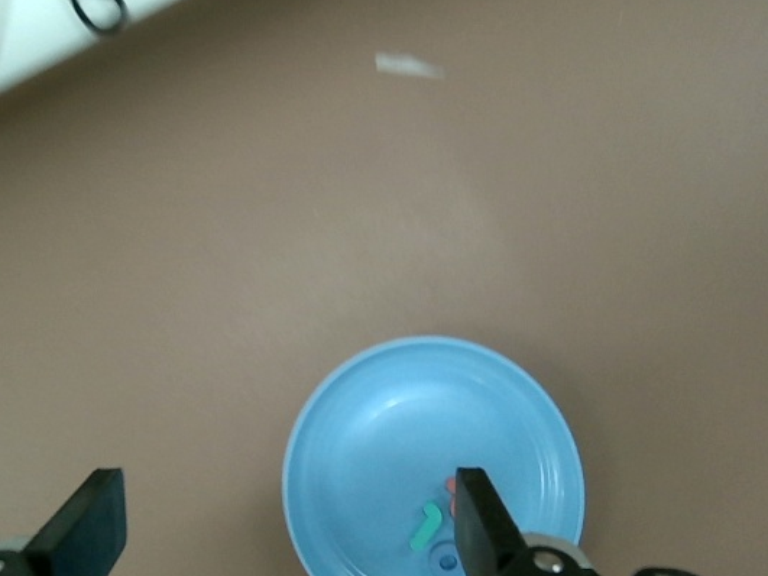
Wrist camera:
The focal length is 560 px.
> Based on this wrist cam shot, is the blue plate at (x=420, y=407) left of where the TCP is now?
Nope.
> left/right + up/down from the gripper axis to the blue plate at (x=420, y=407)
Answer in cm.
7.6 cm right, 5.6 cm down.
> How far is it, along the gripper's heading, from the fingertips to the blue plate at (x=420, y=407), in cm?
About 22.7 cm.
